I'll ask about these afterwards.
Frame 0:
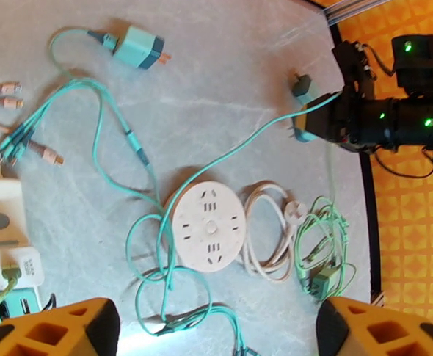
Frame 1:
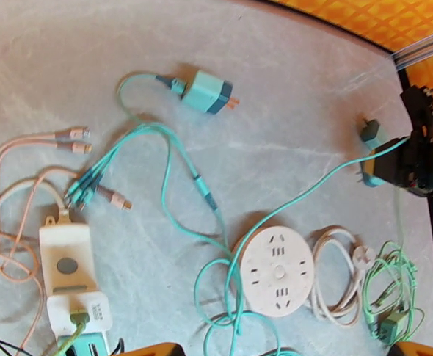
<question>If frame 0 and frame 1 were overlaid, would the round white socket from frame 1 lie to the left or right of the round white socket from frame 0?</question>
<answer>right</answer>
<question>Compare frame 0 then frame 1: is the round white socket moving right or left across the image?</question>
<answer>right</answer>
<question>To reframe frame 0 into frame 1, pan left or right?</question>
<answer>left</answer>
